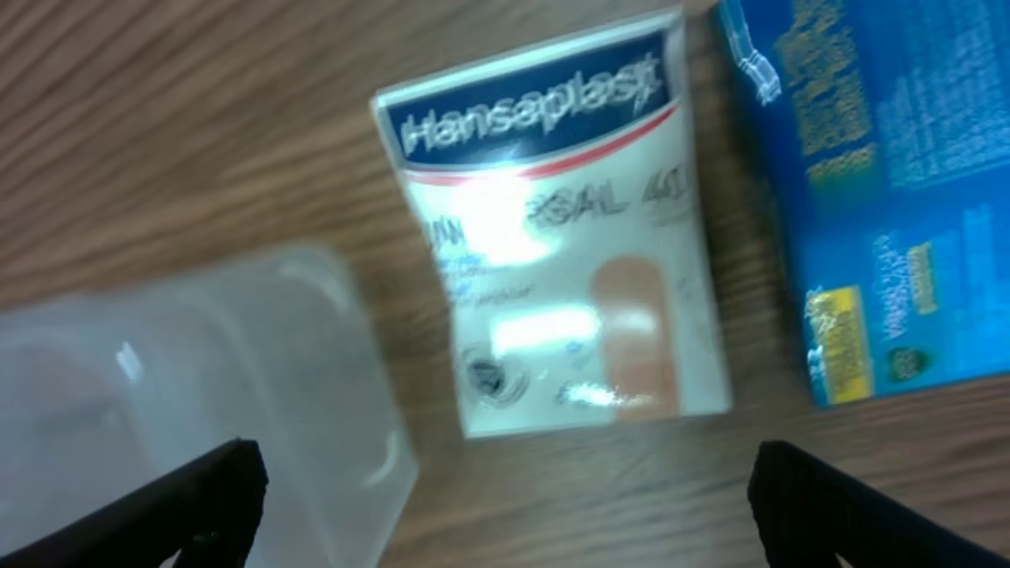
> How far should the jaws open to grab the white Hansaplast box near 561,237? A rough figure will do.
70 mm.
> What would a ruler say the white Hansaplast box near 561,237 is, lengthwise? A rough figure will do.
104 mm.
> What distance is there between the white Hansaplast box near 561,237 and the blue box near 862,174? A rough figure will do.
73 mm.
